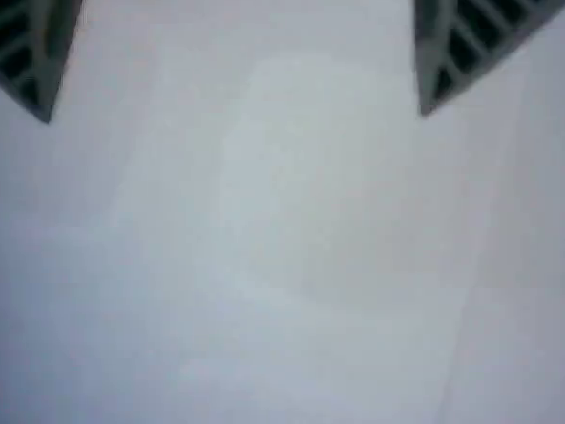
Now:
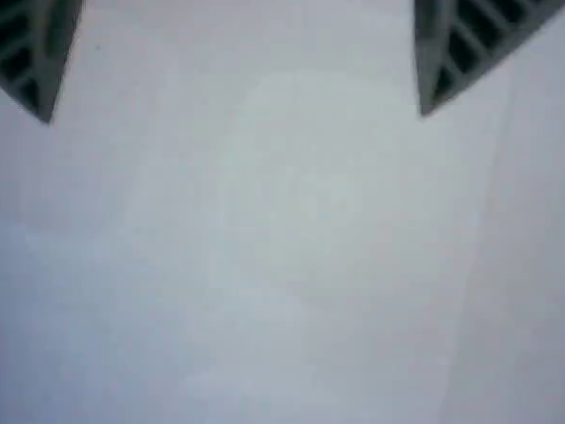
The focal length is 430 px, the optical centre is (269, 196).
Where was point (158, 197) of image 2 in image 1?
[149, 203]
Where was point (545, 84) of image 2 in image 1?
[555, 101]
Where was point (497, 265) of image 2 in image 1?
[512, 290]
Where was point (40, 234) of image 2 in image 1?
[18, 239]
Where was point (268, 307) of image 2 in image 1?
[262, 330]
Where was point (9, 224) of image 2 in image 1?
out of view
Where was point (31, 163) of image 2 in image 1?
[17, 163]
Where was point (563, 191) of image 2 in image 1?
out of view
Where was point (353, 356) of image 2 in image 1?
[355, 390]
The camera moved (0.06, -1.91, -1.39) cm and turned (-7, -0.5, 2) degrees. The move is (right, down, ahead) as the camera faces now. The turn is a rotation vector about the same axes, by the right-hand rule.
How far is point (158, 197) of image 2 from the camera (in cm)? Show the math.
Same point in image 1: (149, 203)
Lens distortion: small
Without the rotation = (149, 203) rotated by (7, 0.5, -2) degrees = (152, 154)
Disparity in y = 154 − 197 = -43 px
Pixels from centre = 154 − 196 = -42 px
Depth = (focal length × move down − pixels from centre × move ahead) ÷ disparity = (430 × (-1.91) − (-42) × (-1.39)) ÷ (-43) = (-821.3 − 58.38) ÷ (-43) = -879.68 ÷ (-43) = 20.5 cm
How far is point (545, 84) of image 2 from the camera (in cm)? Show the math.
Same point in image 1: (555, 101)
Lens distortion: small
Without the rotation = (555, 101) rotated by (7, 0.5, -2) degrees = (567, 33)
Disparity in y = 33 − 84 = -51 px
Pixels from centre = 33 − 196 = -163 px
Depth = (focal length × move down − pixels from centre × move ahead) ÷ disparity = (430 × (-1.91) − (-163) × (-1.39)) ÷ (-51) = (-821.3 − 226.57) ÷ (-51) = -1047.87 ÷ (-51) = 20.5 cm
